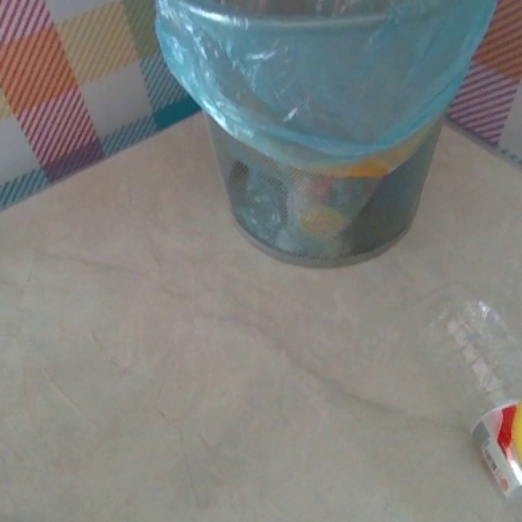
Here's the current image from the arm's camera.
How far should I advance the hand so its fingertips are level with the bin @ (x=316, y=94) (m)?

0.286 m in the pointing direction.

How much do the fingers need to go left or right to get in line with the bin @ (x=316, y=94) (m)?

About 0.047 m right, I think.

